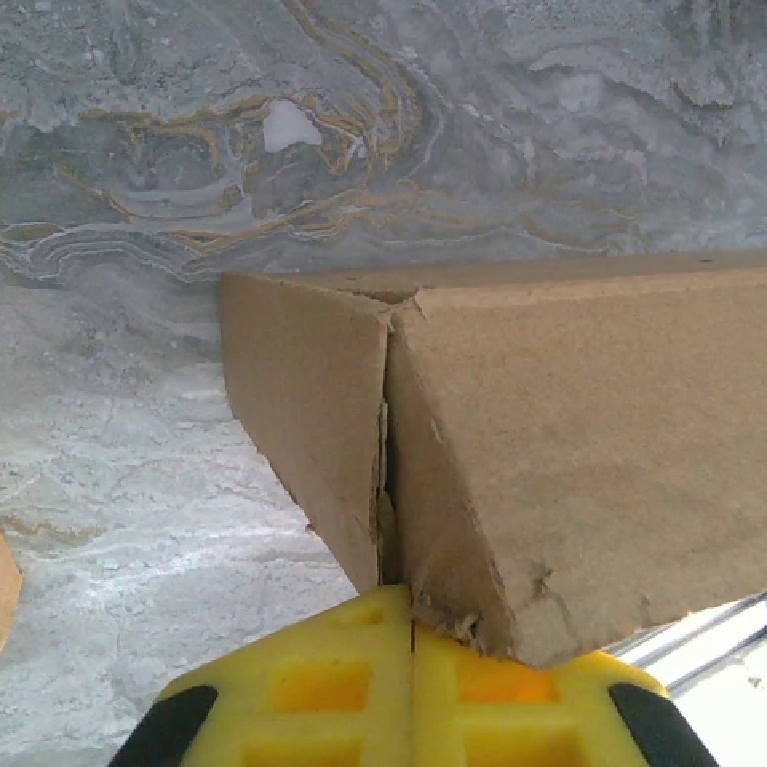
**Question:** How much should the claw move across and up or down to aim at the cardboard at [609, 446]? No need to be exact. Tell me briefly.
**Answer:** Go 26mm to the right and 29mm up.

